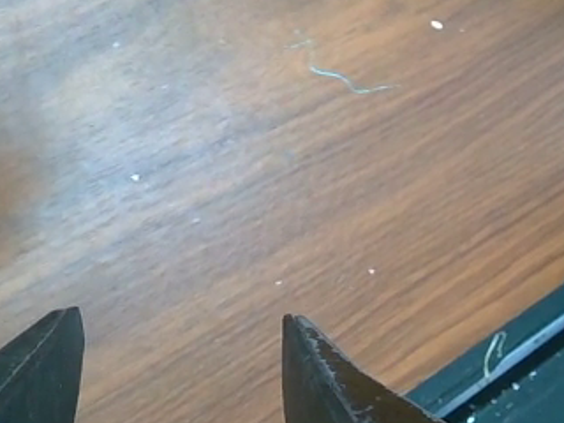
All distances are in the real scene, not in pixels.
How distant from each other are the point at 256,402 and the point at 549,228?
7.30 inches

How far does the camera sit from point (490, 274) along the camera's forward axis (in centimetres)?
35.6

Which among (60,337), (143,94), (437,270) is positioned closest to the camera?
(60,337)

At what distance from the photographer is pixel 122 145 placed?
0.240 meters

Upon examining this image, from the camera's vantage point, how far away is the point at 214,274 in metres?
0.270

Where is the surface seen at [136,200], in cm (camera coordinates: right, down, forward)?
(-5.3, -0.4, 24.7)

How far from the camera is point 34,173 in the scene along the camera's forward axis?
8.84 inches

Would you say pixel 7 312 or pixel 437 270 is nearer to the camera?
pixel 7 312

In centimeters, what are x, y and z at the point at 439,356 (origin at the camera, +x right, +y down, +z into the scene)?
(7.7, 7.2, 34.8)

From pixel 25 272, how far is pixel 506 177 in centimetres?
23.4

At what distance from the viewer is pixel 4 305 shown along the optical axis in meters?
0.228

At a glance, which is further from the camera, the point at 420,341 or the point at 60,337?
the point at 420,341

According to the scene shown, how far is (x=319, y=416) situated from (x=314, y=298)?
0.201 m

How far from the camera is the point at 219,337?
0.277m

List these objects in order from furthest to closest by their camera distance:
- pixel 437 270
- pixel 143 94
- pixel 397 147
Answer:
pixel 437 270 > pixel 397 147 > pixel 143 94

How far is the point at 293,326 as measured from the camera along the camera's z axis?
13.5cm

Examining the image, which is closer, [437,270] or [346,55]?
[346,55]

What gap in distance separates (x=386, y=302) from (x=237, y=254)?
0.279 ft

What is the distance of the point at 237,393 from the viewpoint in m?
0.287

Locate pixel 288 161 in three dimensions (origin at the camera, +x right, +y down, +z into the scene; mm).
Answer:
(2, -20, 278)

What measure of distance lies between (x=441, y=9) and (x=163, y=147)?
14.2 cm

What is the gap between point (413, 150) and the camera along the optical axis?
0.313 metres

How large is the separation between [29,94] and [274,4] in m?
0.099
